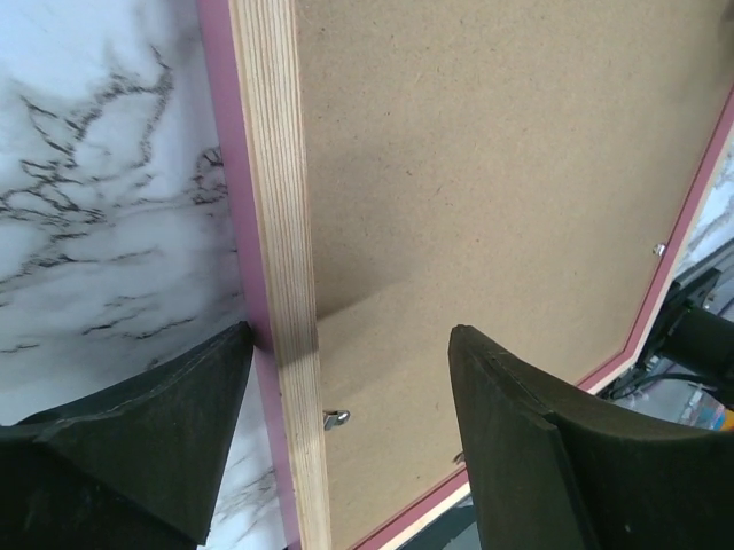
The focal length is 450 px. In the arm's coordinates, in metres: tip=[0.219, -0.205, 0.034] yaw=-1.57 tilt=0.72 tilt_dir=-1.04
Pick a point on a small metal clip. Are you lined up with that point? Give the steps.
Small metal clip: pixel (335, 418)
Going straight down, the gripper lands at: (319, 310)
Offset right in the picture ≈ 0.004 m
Offset up in the picture ≈ -0.059 m
Picture right, in the arm's axes = (cos(yaw), sin(yaw)) = (cos(-1.57), sin(-1.57)) = (0.001, -1.000)
Picture up, in the arm's axes = (-sin(yaw), cos(yaw)) = (1.000, 0.001)
Move = offset right * picture right + offset up * picture up = 0.004 * (0.001, -1.000) + (-0.059) * (1.000, 0.001) = (-0.059, -0.004) m
Goal = tip + move = (0.219, -0.205) + (-0.059, -0.004) = (0.160, -0.209) m
Length of the move = sqrt((-0.059)^2 + (-0.004)^2) = 0.059 m
Lined up (within 0.02 m)? 0.059 >= 0.02, so no
